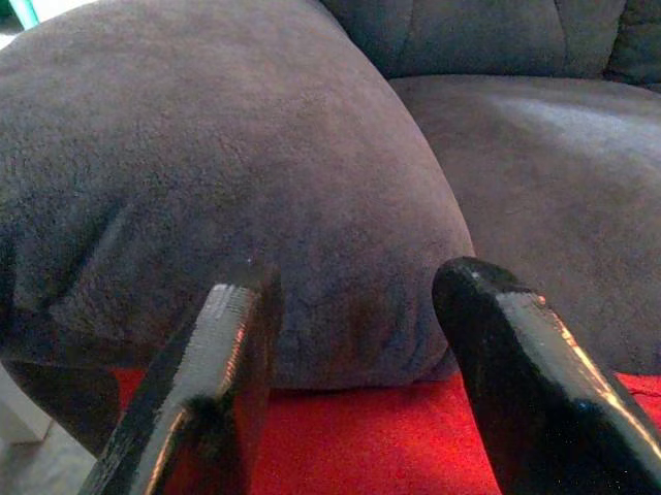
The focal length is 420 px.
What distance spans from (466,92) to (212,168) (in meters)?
0.48

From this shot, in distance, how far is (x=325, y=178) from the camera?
0.511 feet

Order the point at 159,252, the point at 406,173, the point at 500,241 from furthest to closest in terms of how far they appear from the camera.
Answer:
the point at 500,241 → the point at 406,173 → the point at 159,252

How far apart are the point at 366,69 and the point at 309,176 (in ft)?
0.52

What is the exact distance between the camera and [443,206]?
0.20 meters

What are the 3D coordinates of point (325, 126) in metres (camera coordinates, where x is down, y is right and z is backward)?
(-0.049, -0.004, -0.172)

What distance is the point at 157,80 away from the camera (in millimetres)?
157

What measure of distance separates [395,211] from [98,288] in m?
0.11

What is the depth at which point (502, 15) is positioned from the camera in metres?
0.60

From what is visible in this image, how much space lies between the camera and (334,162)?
162 mm

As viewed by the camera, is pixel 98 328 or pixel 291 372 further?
pixel 291 372

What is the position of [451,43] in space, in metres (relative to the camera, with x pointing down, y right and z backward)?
(-0.297, 0.173, -0.605)

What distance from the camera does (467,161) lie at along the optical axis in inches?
15.21

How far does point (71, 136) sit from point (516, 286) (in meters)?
0.14

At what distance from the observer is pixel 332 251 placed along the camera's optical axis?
0.15 meters

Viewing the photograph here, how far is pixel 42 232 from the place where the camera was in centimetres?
12.6

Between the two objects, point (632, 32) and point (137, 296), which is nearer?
point (137, 296)

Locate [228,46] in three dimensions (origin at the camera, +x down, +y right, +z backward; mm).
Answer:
(-94, -50, -194)

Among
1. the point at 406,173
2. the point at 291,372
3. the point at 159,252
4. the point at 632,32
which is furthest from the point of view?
the point at 632,32

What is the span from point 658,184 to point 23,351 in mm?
469

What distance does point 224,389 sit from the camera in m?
0.06

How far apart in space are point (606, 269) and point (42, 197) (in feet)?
1.11
